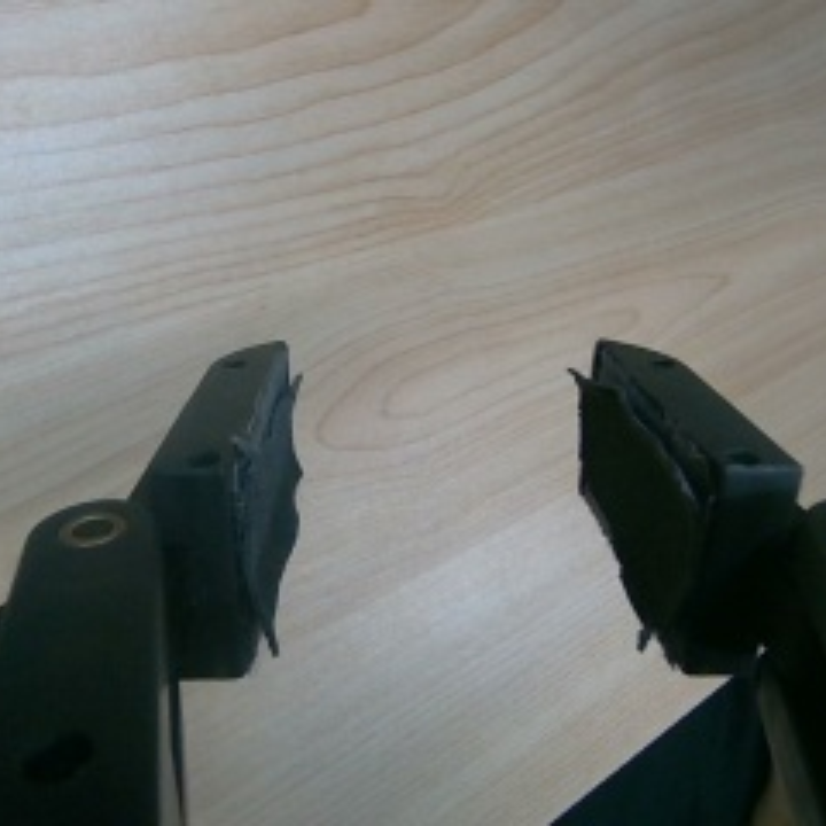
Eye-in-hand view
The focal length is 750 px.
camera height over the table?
8 in.
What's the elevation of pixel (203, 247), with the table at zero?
0 in.
